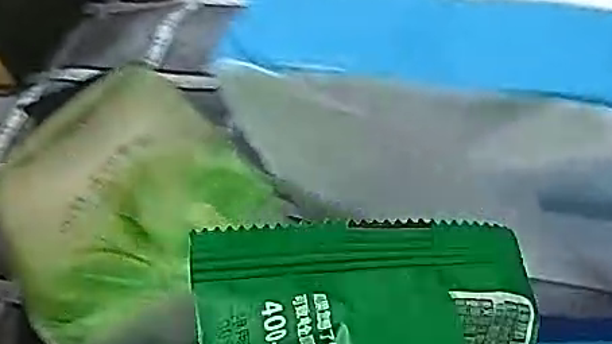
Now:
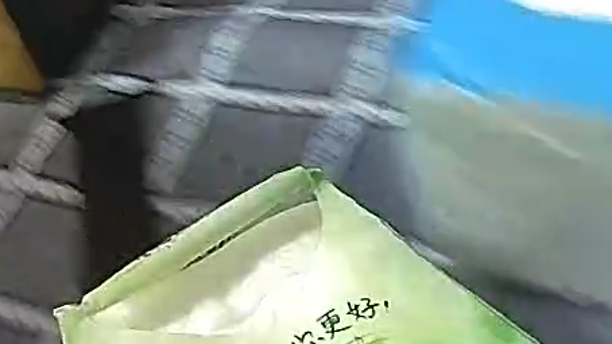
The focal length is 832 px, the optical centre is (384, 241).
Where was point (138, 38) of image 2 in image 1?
[98, 32]
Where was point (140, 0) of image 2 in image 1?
out of view
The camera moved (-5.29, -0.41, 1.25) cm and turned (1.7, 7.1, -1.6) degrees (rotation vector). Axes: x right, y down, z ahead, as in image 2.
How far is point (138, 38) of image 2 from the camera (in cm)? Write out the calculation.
Match in image 1: (98, 32)
Lens distortion: too large to triangulate
Depth ≈ 24.6 cm
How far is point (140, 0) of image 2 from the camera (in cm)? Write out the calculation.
Match in image 1: out of view, so can't triangulate
Depth ≈ 26.0 cm
